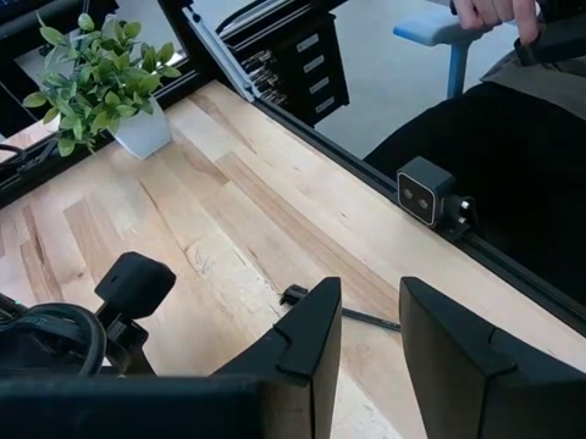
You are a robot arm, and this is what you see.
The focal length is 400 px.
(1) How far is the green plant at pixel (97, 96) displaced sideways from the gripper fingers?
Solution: I'd say 27.1 cm left.
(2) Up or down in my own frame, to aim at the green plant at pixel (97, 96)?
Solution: Up in the wrist-cam view.
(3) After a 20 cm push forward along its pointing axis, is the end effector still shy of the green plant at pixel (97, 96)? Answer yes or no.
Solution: yes
